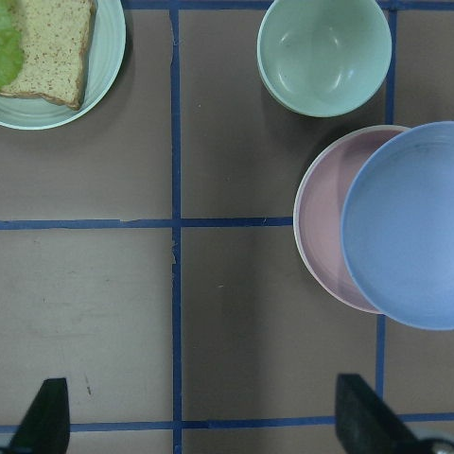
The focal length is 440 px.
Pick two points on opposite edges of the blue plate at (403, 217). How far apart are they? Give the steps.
Real size ≈ 19.2 cm
Edges: (403, 132), (403, 323)
Size in the image = 323 − 132 = 191 px
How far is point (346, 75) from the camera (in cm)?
47.6
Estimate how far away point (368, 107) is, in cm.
49.8
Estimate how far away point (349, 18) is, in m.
0.458
